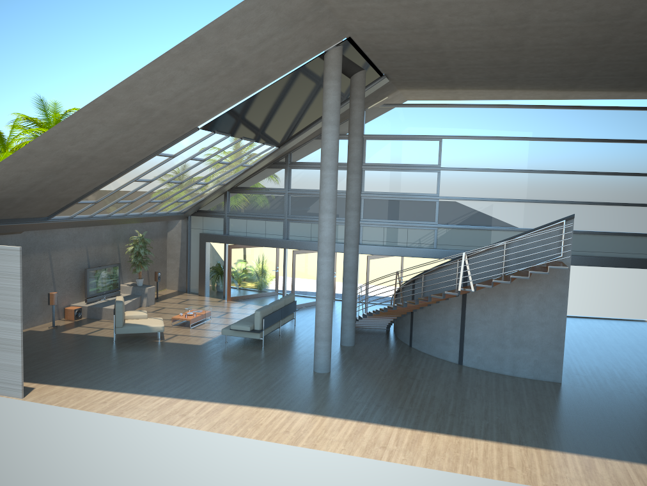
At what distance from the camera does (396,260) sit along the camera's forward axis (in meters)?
19.2

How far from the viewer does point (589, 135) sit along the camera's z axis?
55.5 ft

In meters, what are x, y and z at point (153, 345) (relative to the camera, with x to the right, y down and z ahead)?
(-4.19, 2.53, 14.01)

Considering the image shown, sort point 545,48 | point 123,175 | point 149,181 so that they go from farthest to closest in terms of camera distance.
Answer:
point 149,181, point 123,175, point 545,48

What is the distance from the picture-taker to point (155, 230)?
20.7 meters

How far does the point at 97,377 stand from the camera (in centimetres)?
1155

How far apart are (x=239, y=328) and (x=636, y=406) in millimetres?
8783

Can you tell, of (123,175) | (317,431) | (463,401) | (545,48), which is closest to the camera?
(317,431)

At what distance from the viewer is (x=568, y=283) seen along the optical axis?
39.4 ft

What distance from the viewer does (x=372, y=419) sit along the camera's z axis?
9887mm

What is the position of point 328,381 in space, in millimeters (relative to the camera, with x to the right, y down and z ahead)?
(100, 2881, 11769)

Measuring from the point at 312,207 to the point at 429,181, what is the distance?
3.88 m

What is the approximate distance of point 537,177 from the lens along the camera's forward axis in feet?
56.3

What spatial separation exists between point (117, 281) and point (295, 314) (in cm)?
601

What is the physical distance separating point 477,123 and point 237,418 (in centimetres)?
1180

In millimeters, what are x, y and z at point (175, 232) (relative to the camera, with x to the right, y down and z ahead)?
(-5561, -408, 21314)

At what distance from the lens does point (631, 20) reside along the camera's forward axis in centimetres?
1003

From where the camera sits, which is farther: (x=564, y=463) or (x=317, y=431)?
(x=317, y=431)

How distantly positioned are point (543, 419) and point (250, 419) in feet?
17.2

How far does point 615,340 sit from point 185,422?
12488 mm

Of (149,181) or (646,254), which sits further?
(646,254)

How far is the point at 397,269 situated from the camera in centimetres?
1936

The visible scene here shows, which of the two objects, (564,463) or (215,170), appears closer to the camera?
(564,463)
